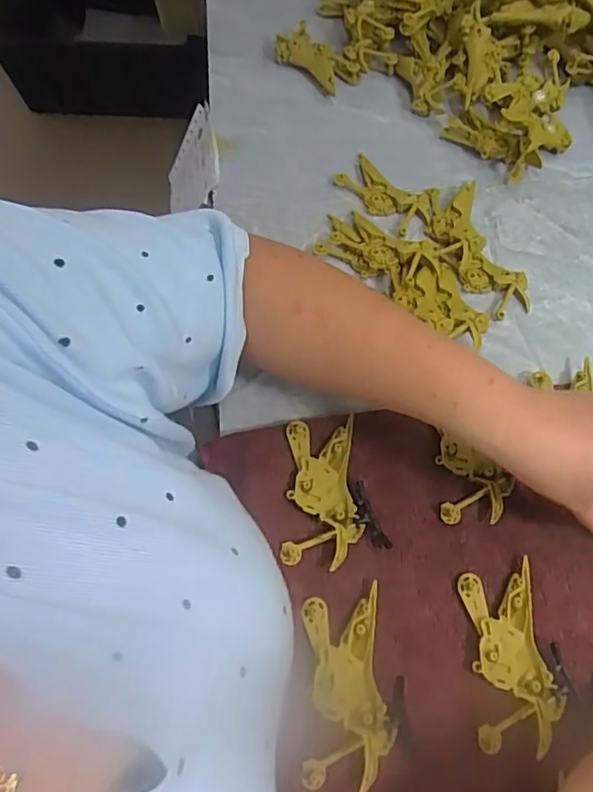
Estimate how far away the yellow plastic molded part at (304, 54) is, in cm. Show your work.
Endpoints: (276, 35), (335, 93)
Real size ~ 8.9 cm
Size in the image = sqrt((335 - 276)**2 + (93 - 35)**2) = 83 px
Focal length ~ 560 px
Depth = focal length * real size / size in the image = 560 * 8.9 / 83 = 60.0 cm
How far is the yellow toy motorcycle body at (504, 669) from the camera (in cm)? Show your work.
Endpoints: (521, 558), (547, 751)
Real size ~ 12.3 cm
Size in the image = sqrt((547 - 521)**2 + (751 - 558)**2) = 195 px
Depth = focal length * real size / size in the image = 560 * 12.3 / 195 = 35.3 cm
